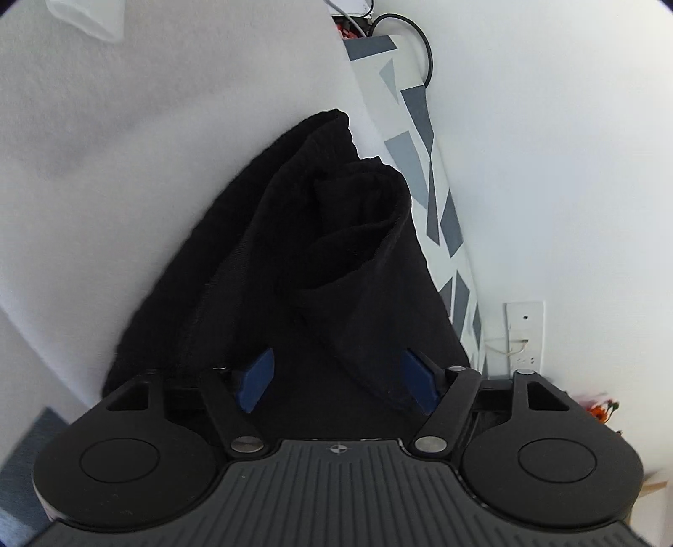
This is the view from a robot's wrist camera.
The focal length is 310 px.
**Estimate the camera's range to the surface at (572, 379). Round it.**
68 cm or so.

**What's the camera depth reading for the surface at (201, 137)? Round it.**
12 cm.

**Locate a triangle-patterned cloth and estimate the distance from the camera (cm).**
(420, 139), 39 cm

